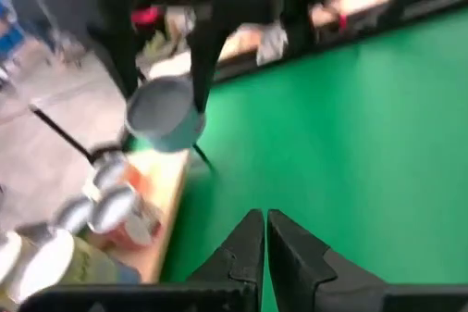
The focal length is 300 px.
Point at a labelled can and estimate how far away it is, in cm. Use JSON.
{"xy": [125, 218], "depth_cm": 31.9}
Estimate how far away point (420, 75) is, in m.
0.393
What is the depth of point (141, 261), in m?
0.341
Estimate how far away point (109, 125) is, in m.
2.664
